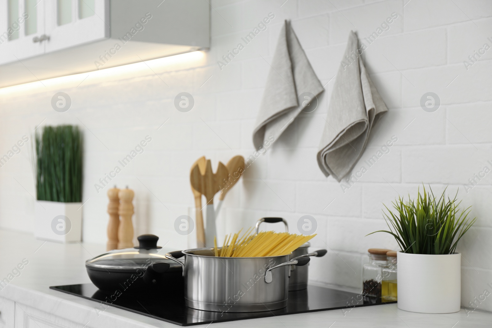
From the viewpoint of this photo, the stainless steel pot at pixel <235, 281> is 5.9ft away.
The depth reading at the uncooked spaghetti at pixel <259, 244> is 6.3ft.
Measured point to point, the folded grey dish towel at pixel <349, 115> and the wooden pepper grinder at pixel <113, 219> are 3.5ft apart.
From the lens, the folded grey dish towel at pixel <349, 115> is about 6.7ft away.
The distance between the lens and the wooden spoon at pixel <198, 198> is 8.1ft.
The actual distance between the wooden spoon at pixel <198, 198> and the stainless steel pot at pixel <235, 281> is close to 2.2ft.
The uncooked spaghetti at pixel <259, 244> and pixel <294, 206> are 1.2ft apart.
